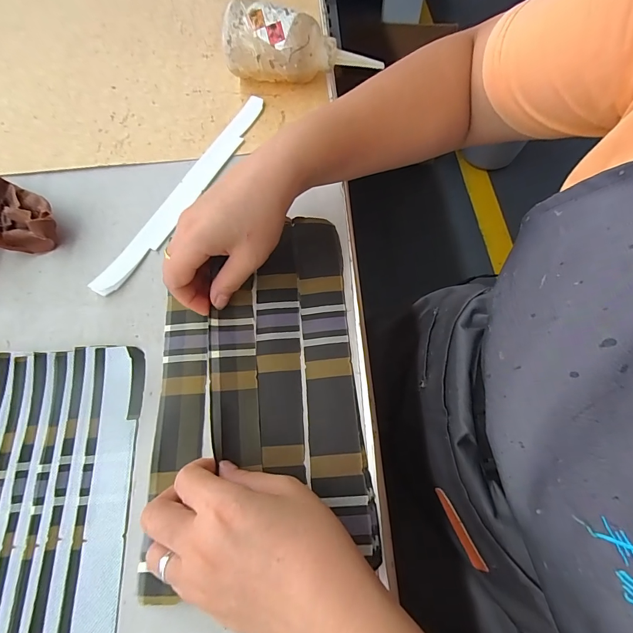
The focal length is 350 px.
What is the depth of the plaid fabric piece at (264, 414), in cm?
26.5
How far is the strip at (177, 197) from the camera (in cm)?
34.0
